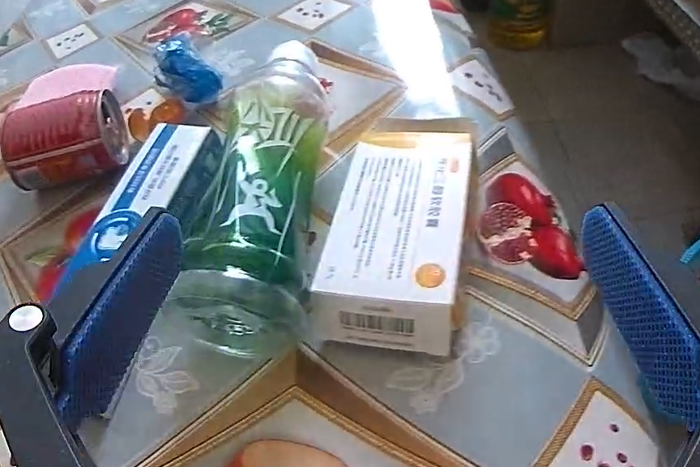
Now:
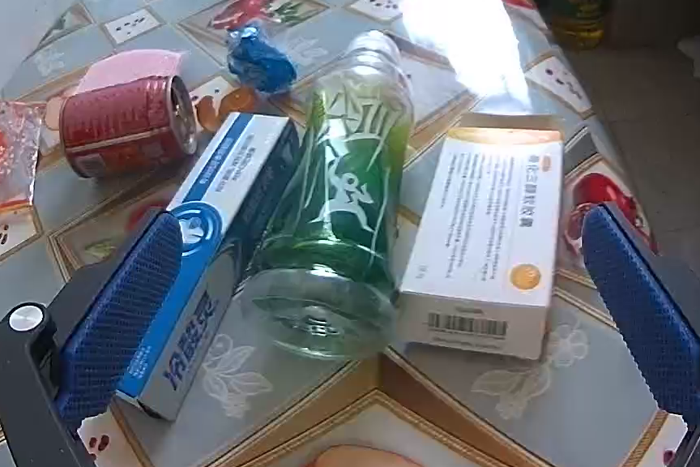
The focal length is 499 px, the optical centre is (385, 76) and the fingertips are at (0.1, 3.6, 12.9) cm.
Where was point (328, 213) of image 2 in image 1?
[237, 217]
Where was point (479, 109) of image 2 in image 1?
[395, 114]
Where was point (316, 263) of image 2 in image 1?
[228, 265]
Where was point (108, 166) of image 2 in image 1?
[47, 178]
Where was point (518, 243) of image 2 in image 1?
[423, 243]
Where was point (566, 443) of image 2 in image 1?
[480, 436]
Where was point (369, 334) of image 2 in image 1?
[279, 332]
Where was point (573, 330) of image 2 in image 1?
[483, 327]
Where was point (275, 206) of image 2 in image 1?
[195, 211]
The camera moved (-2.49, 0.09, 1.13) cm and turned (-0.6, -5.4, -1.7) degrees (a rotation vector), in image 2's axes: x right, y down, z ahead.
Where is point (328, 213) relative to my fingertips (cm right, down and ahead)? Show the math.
Match in image 1: (237, 217)
Lens distortion: too large to triangulate
Estimated depth ≈ 21.6 cm
Right of the camera ≈ -2.6 cm
Down from the camera ≈ 6.1 cm
Offset = (right, down, depth) - fingertips = (-2.6, 6.1, 21.6) - (0.1, 3.6, 12.9) = (-2.7, 2.5, 8.7) cm
Between the fingers? no
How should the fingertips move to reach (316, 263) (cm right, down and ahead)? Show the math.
Match in image 1: (228, 265)
Lens distortion: too large to triangulate
Estimated depth ≈ 19.3 cm
Right of the camera ≈ -2.8 cm
Down from the camera ≈ 7.7 cm
Offset = (right, down, depth) - fingertips = (-2.8, 7.7, 19.3) - (0.1, 3.6, 12.9) = (-2.9, 4.1, 6.4) cm
Between the fingers? no
